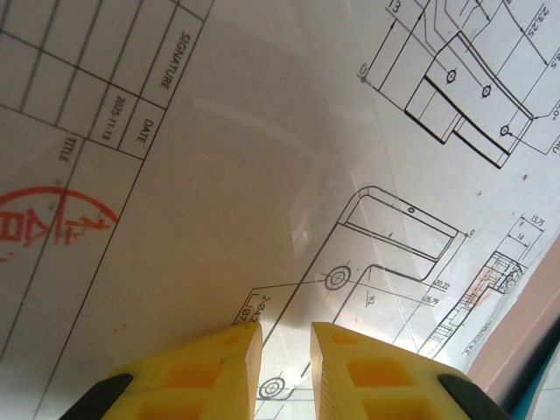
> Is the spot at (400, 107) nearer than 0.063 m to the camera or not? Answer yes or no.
No
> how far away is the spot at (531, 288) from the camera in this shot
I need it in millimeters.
150 mm
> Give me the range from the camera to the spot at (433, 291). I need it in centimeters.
11.8 cm
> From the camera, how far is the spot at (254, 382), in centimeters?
8.7 cm
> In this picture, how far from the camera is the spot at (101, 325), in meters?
0.068 m
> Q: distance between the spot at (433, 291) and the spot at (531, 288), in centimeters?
6.7 cm
